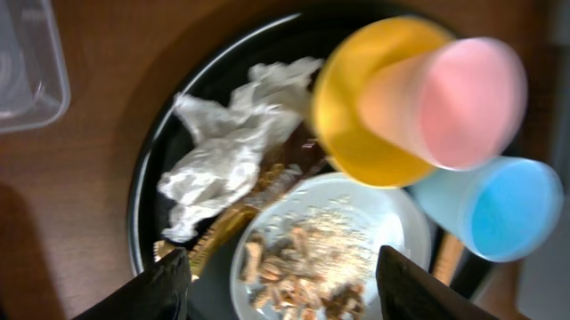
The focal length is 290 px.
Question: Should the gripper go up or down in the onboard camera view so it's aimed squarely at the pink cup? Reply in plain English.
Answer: Up, as the camera sees it.

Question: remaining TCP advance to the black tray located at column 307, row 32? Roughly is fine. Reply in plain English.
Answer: 18 cm from the fingertips.

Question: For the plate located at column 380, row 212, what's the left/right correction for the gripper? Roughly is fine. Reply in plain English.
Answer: About 9 cm right.

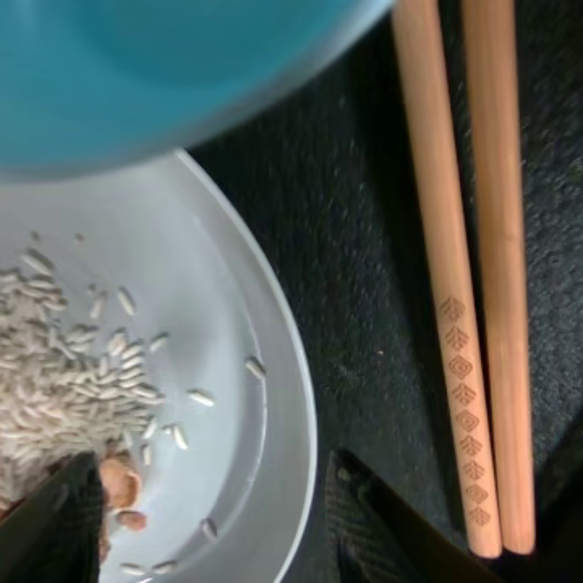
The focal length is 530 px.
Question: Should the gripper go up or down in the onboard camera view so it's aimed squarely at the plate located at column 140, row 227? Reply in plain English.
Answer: Up, as the camera sees it.

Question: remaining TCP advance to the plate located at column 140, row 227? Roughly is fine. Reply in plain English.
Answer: 5 cm from the fingertips.

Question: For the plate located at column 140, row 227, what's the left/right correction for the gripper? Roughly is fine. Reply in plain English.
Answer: About 2 cm left.

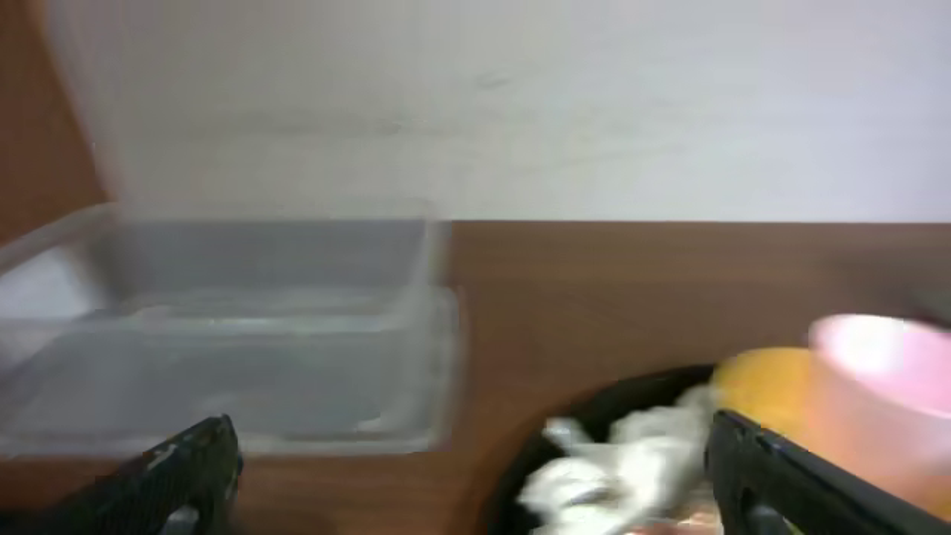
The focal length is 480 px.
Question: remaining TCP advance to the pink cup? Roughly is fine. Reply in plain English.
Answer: 10 cm from the fingertips.

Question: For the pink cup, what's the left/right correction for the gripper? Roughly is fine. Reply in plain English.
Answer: About 19 cm right.

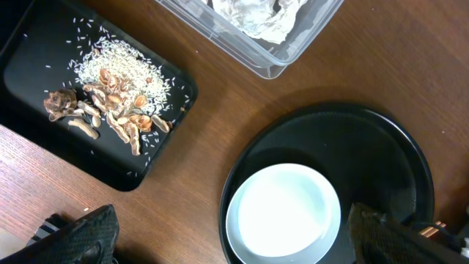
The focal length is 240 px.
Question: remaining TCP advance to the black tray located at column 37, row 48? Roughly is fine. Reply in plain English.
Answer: 27 cm from the fingertips.

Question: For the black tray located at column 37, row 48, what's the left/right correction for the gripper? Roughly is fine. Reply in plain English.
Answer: About 28 cm left.

